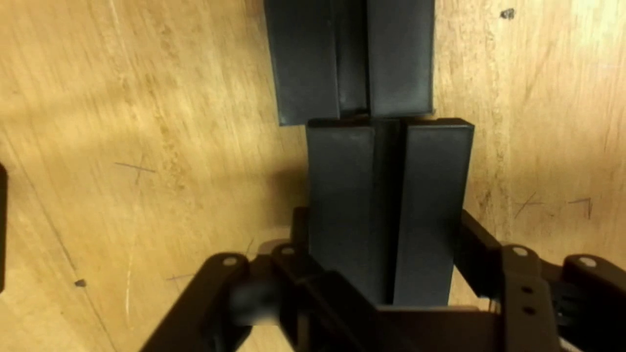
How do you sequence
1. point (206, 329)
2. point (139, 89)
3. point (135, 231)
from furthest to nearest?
point (135, 231) > point (139, 89) > point (206, 329)

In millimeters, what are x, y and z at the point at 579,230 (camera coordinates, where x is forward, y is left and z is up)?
(182, -134, -26)

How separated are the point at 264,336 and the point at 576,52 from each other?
0.683 feet

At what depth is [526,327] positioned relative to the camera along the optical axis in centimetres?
7.7

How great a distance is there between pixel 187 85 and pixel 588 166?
0.190 metres

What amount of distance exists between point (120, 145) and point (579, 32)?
208 mm

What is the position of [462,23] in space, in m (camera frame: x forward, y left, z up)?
(0.149, -0.061, 0.064)

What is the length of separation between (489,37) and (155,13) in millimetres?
140

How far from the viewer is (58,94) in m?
0.160

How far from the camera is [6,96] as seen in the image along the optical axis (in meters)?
0.160

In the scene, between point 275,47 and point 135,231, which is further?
point 135,231

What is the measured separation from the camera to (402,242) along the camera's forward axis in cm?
14.7

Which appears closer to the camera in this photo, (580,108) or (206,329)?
(206,329)

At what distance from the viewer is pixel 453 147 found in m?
0.132

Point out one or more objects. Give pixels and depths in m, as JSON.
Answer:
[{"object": "grooved black bar", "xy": [352, 206], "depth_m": 0.138}]

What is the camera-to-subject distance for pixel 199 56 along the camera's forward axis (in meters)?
0.154

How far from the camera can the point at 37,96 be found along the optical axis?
160 mm

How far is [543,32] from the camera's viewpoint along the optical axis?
0.150 m
